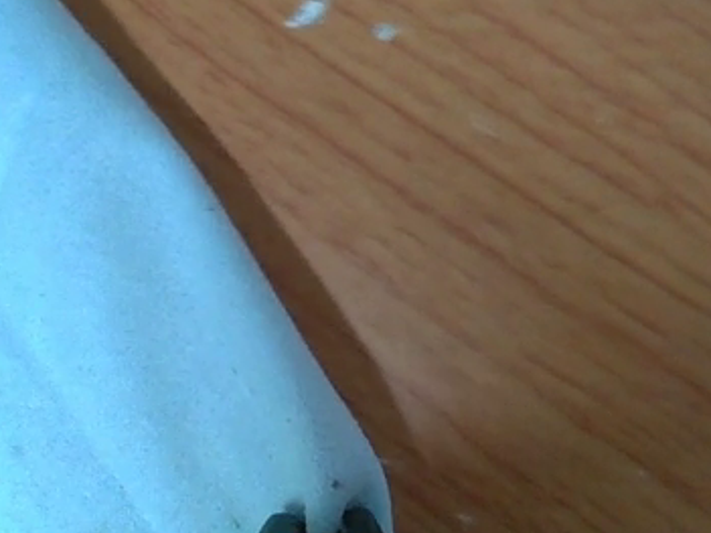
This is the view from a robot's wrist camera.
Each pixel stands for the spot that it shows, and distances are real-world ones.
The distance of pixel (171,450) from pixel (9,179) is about 4.2cm.
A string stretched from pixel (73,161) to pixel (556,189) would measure 6.0cm.
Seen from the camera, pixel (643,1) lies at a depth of 8.7cm.
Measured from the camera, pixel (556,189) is 9.0cm away.
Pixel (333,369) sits 9.7cm from the camera.
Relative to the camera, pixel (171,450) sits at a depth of 9.9cm.
